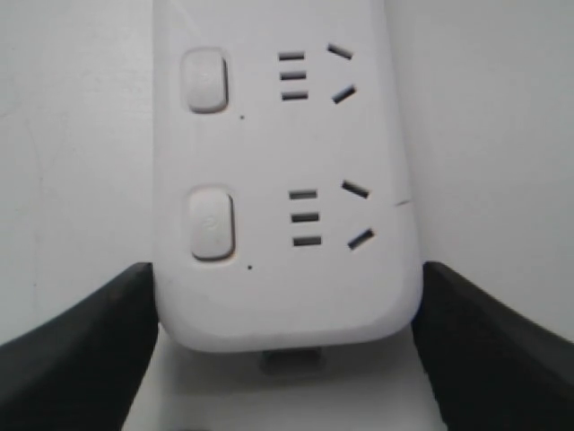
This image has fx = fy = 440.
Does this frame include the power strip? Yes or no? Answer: yes
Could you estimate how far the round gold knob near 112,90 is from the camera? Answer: not visible
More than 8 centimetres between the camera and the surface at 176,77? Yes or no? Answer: yes
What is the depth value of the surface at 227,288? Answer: 10.9 centimetres
